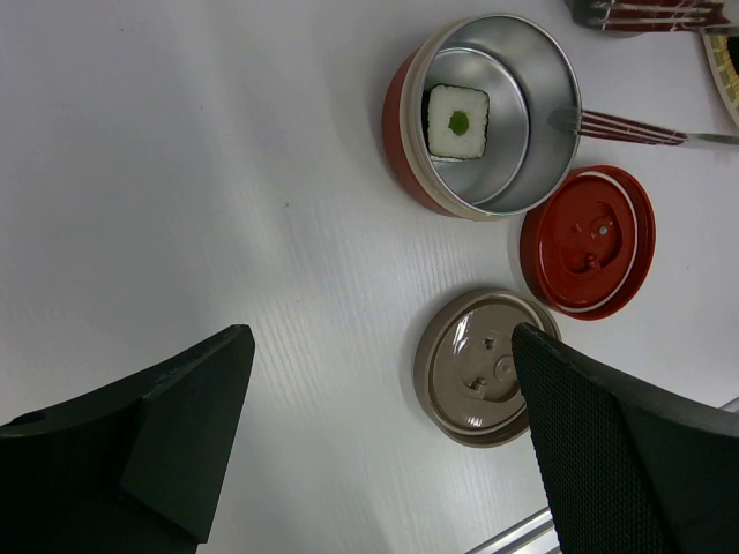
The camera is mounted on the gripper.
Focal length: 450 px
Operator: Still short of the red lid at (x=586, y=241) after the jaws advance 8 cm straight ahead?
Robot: Yes
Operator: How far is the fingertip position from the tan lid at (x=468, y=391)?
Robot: Approx. 19.6 cm
